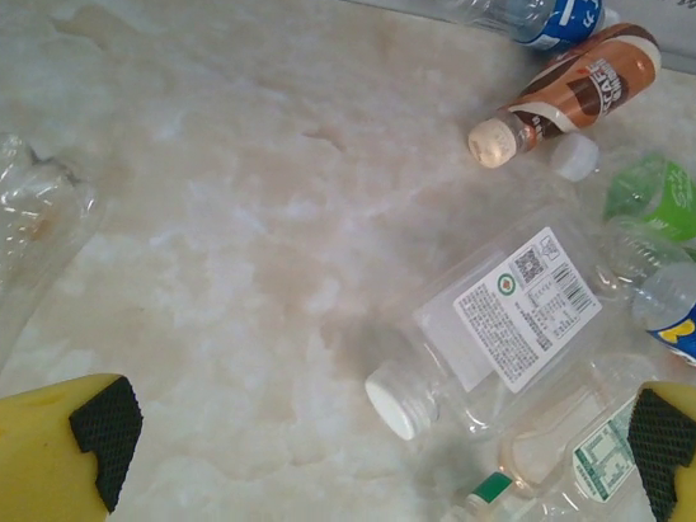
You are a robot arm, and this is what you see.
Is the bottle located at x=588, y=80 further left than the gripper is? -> Nope
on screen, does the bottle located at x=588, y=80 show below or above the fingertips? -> Above
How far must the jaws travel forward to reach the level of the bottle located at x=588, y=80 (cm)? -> Approximately 29.2 cm
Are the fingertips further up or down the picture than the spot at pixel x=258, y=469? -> Up
